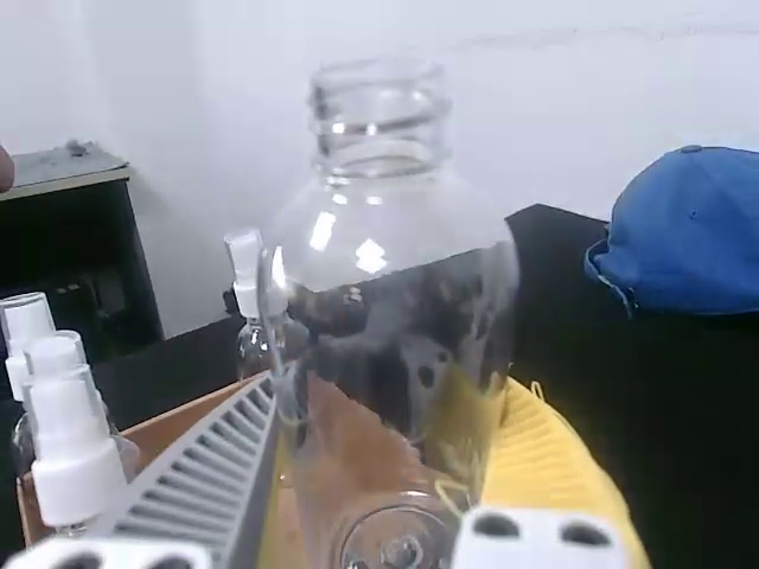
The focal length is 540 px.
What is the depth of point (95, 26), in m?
1.487
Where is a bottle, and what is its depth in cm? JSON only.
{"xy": [77, 468], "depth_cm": 16.2}
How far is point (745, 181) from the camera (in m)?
0.468
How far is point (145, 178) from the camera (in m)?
1.582
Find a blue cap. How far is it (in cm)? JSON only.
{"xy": [678, 251], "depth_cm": 48.1}
